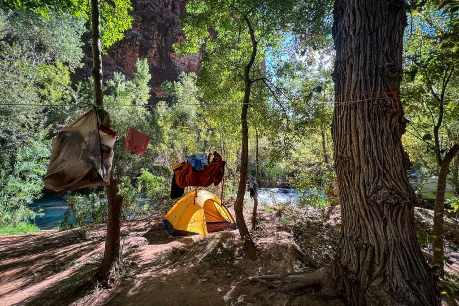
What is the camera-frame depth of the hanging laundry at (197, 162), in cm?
307.6
